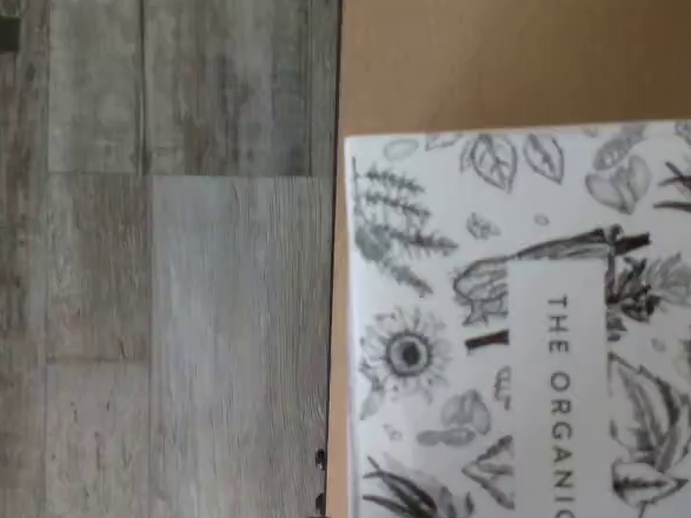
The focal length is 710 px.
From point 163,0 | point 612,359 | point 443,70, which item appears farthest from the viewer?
point 163,0

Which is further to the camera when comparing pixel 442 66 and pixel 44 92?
pixel 44 92

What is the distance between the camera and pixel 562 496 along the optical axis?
0.106m

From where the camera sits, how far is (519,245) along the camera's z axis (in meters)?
0.109

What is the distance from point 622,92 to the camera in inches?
11.34

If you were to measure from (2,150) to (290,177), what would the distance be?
0.148 m

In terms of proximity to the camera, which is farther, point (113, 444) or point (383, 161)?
point (113, 444)

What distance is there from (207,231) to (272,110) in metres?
0.071

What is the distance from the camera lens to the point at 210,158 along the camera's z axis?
37.1 centimetres

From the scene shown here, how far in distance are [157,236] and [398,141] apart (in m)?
0.280

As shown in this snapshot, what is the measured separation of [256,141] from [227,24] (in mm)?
62

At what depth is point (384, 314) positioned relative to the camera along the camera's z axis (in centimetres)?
11.2

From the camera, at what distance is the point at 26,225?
373 millimetres

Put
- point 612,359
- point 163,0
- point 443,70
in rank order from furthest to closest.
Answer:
point 163,0 > point 443,70 > point 612,359

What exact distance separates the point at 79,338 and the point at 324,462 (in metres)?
0.150

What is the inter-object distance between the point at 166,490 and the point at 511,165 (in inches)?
12.48

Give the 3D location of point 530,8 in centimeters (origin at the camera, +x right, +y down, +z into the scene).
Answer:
(7.5, -10.2, 28.9)

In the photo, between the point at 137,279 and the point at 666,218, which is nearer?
the point at 666,218

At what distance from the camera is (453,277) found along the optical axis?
11.0 cm

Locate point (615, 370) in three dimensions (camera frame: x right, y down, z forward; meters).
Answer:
(0.041, 0.017, 0.106)

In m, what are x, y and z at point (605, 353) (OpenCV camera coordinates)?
(0.039, 0.014, 0.107)

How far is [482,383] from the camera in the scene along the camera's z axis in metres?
0.109

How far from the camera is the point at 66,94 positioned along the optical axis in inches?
14.66
